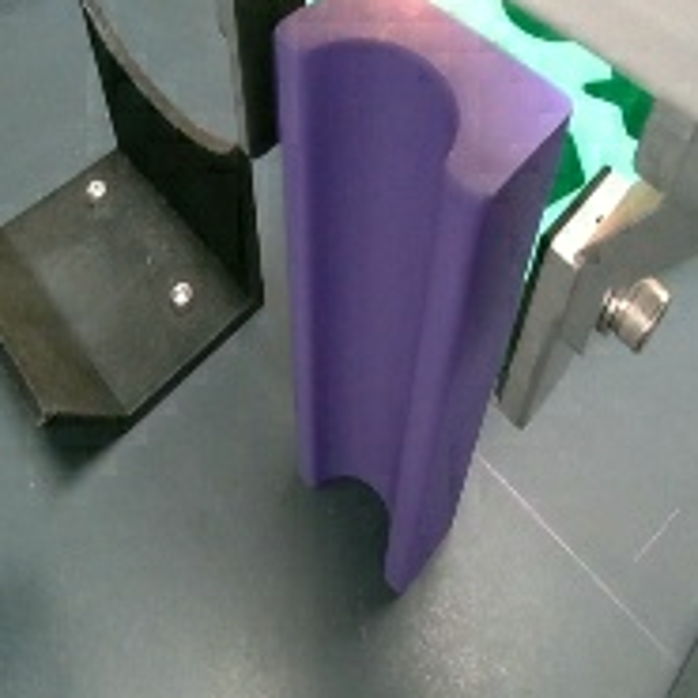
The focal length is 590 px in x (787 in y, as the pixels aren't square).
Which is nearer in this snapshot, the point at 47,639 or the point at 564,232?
the point at 564,232

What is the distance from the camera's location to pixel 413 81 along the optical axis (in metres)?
0.131

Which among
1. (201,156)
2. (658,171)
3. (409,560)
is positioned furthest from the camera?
(201,156)

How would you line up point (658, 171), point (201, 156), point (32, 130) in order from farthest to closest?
point (32, 130) → point (201, 156) → point (658, 171)

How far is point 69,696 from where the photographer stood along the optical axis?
0.205 m

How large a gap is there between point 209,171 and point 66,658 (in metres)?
0.155

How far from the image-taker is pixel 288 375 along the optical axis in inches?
10.69

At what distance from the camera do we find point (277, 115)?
0.510 ft

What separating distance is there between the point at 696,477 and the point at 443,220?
202mm

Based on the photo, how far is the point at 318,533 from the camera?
0.236 metres

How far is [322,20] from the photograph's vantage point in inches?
5.26

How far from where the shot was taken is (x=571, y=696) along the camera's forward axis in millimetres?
211

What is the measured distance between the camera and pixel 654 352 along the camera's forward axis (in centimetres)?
28.5

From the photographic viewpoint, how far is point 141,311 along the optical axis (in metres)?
0.277

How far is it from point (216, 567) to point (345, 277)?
108 mm

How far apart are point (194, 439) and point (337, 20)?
0.529 ft

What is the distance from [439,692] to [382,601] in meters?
0.032

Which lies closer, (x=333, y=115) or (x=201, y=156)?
(x=333, y=115)

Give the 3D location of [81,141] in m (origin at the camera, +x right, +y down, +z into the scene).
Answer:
(-0.156, -0.091, 0.342)

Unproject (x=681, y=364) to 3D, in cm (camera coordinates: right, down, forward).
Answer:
(15.9, 0.5, 28.2)

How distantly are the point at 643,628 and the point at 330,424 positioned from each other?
0.437 feet

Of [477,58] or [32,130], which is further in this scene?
[32,130]

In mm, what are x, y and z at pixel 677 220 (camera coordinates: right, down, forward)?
(53, -15, 94)
